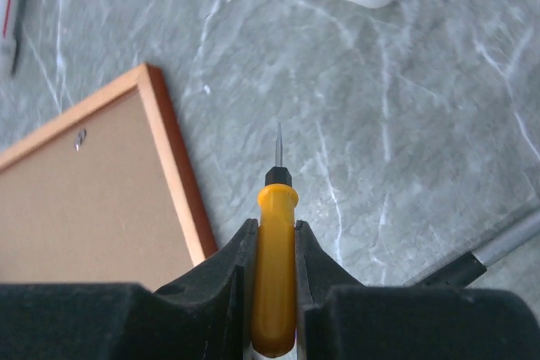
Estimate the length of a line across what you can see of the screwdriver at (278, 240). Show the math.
Real size ≈ 1.3 cm
Edges: (258, 240), (294, 240)
Apparent size = 294 − 258 = 36 px
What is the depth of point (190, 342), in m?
0.052
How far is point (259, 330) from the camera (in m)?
0.097
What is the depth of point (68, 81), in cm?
33.9
